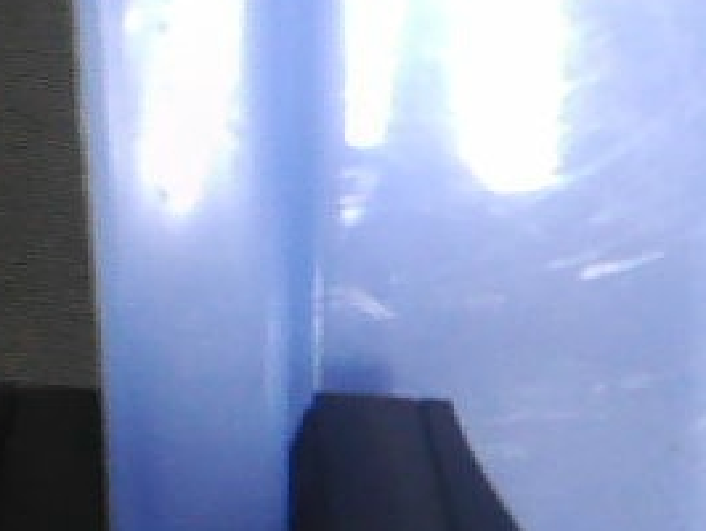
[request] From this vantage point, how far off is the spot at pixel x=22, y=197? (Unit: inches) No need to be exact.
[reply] The camera is 11 inches from the spot at pixel x=22, y=197.
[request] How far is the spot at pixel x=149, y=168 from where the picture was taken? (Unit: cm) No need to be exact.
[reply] The depth is 10 centimetres.
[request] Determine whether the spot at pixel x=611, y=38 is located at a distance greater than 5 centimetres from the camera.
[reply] yes
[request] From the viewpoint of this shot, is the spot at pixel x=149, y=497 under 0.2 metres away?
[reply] yes
